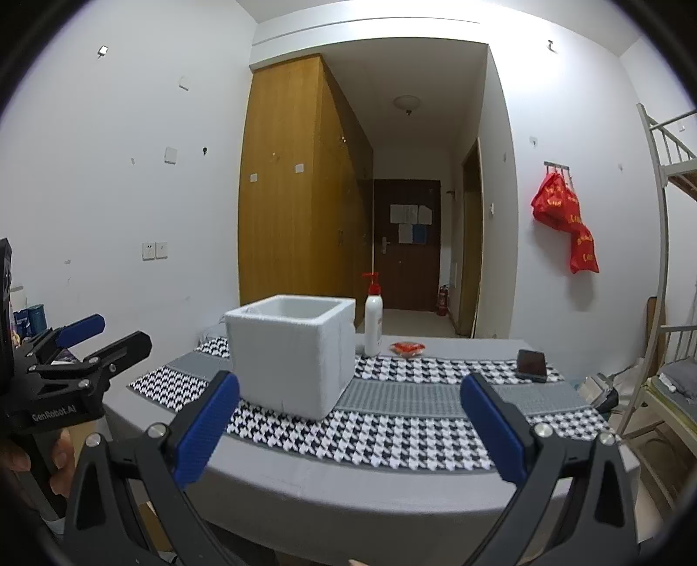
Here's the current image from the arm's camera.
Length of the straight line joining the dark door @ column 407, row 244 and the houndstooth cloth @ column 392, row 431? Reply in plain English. I'd say 3.87 m.
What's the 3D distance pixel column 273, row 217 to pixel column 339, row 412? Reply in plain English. Around 1.58 m, point to point.
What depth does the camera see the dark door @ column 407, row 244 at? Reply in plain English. 4.00 m from the camera.
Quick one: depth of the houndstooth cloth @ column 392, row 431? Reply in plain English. Somewhere near 0.36 m.
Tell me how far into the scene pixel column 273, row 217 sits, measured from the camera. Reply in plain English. 1.72 m or so.
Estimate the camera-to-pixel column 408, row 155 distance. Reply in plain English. 3.73 m, roughly.
